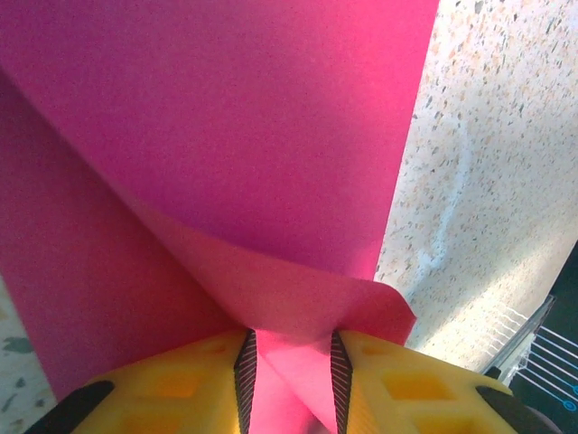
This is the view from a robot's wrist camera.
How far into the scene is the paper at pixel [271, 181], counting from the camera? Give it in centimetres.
7.6 cm.
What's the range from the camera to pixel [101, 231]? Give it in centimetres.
5.7 cm.
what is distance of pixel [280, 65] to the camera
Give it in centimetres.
6.7 cm.
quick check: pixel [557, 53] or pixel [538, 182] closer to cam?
Pixel [557, 53].
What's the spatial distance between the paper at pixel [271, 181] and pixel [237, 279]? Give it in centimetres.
2.3 cm.
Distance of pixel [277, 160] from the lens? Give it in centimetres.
7.5 cm.
